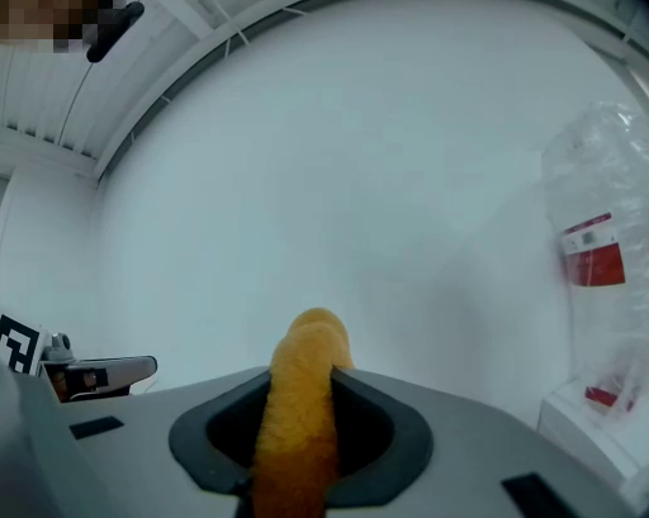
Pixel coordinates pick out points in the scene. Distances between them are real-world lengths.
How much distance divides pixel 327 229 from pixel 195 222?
0.488 meters

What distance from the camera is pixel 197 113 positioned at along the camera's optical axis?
0.744 metres

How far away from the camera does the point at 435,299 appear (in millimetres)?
347

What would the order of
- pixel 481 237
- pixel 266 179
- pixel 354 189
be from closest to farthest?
pixel 481 237 → pixel 354 189 → pixel 266 179

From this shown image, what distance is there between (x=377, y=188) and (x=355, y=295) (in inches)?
9.48

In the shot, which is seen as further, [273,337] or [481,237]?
[273,337]

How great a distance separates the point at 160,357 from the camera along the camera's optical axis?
0.560 m

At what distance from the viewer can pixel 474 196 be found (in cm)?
34.7

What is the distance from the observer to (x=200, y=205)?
1.941ft

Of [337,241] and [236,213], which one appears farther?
[236,213]

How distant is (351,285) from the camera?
1.312 feet

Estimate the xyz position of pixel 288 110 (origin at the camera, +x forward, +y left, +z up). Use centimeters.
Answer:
(53.6, 10.6, 48.5)

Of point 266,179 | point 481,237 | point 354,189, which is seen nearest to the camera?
point 481,237

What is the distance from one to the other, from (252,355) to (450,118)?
787 mm

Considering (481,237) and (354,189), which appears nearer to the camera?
(481,237)

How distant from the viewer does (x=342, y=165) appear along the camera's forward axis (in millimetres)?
448

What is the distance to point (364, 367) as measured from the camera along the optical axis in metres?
0.363

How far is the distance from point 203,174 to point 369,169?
604mm

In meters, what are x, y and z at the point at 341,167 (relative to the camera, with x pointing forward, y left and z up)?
(0.448, -0.044, 0.222)

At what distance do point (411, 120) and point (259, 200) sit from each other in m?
0.451

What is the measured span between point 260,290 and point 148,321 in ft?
2.119

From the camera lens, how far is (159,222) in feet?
2.224

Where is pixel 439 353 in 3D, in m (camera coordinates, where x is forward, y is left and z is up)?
(0.326, -0.229, -0.181)
